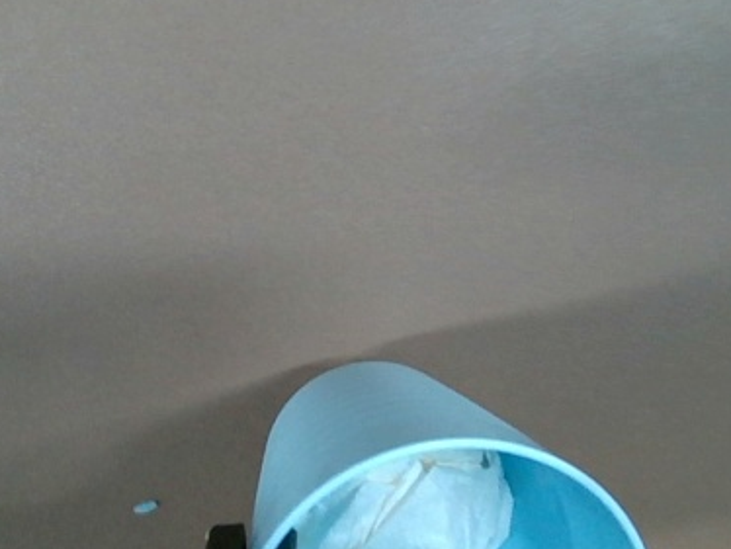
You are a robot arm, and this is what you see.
Give me the range from the camera to the spot at (x=157, y=415).
Answer: 22.9 cm.
Can you tell how far the spot at (x=681, y=28) is from the camera?
Answer: 21.8 cm.
Give me the range from the camera to the spot at (x=659, y=151).
Answer: 22.4 cm.
Is the spot at (x=616, y=260) at a shallower depth than the spot at (x=511, y=534)? Yes or no?
Answer: No.
Between the spot at (x=516, y=438) and the spot at (x=38, y=206), what's closest to the camera?
Answer: The spot at (x=516, y=438).
Estimate the real-world distance between the spot at (x=681, y=28) and the spot at (x=157, y=415).
Answer: 18.9 cm.
